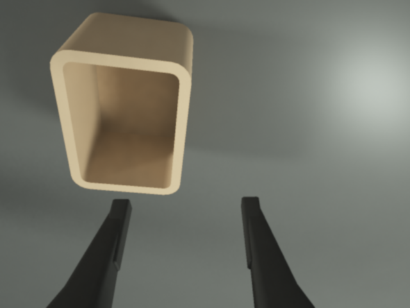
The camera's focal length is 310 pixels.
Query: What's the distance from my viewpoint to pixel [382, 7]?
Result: 19 centimetres
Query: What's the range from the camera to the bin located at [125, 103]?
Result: 23 centimetres
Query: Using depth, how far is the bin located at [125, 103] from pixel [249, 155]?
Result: 11 centimetres
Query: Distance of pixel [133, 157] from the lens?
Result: 23 centimetres
